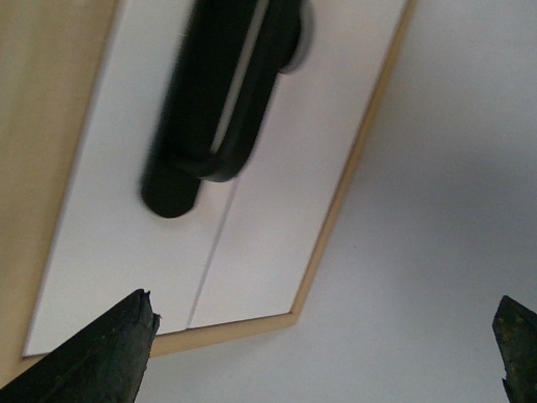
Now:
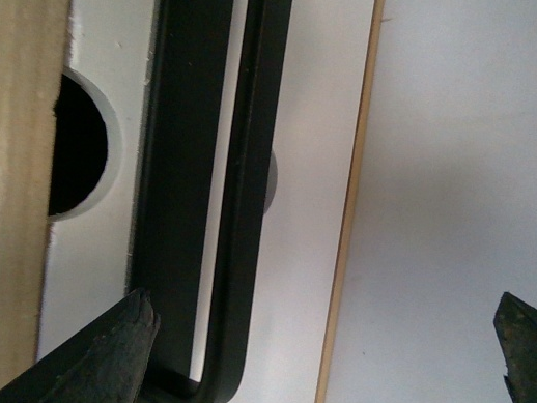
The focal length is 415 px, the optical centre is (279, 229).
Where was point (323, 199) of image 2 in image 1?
[348, 90]
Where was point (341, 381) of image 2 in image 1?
[329, 270]
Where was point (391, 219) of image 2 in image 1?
[406, 127]
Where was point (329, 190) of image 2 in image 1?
[355, 84]
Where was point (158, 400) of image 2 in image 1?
[179, 162]
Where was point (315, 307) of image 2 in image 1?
[320, 190]
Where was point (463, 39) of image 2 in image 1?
out of view
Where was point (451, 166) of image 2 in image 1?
[471, 84]
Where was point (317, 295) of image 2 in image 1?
[324, 180]
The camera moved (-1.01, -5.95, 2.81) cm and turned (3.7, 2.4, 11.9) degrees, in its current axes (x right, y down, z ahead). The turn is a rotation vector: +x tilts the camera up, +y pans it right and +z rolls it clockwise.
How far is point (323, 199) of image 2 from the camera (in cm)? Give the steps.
Same point in image 1: (348, 90)
Lens distortion: small
Without the rotation = (348, 90) rotated by (-3.7, -2.4, -11.9) degrees = (303, 111)
Shift in y = 111 − 199 = -88 px
Pixels from centre = 111 − 229 = -118 px
Depth = (focal length × move down − pixels from centre × move ahead) ÷ shift = (415 × (-5.95) − (-118) × 2.81) ÷ (-88) = (-2469.25 − (-331.58)) ÷ (-88) = -2137.67 ÷ (-88) = 24.3 cm
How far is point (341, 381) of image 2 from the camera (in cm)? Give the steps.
Same point in image 1: (329, 270)
Lens distortion: small
Without the rotation = (329, 270) rotated by (-3.7, -2.4, -11.9) degrees = (322, 287)
Shift in y = 287 − 381 = -94 px
Pixels from centre = 287 − 229 = 58 px
Depth = (focal length × move down − pixels from centre × move ahead) ÷ shift = (415 × (-5.95) − 58 × 2.81) ÷ (-94) = (-2469.25 − 162.98) ÷ (-94) = -2632.23 ÷ (-94) = 28.0 cm
